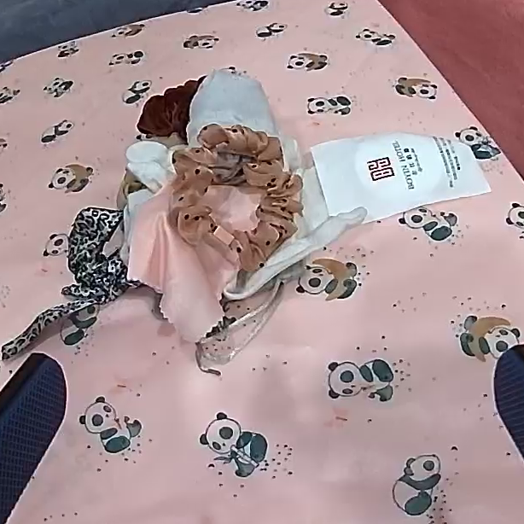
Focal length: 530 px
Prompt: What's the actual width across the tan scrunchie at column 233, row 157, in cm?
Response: 7.3

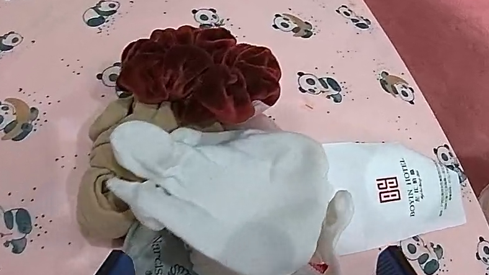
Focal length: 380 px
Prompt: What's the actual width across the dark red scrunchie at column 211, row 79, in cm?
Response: 7.8

